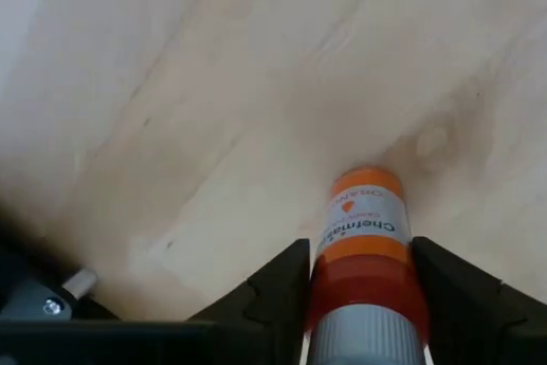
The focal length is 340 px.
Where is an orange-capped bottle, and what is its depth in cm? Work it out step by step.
Position in the image: (363, 249)
Endpoints: (312, 273), (415, 273)
Apparent size = 415 − 312 = 103 px
True size ≈ 2.7 cm
Distance from the camera = focal length × true size ÷ apparent size = 340 × 2.7 ÷ 103 = 8.9 cm
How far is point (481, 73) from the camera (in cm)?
12.9
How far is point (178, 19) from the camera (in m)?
0.135
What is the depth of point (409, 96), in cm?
13.6
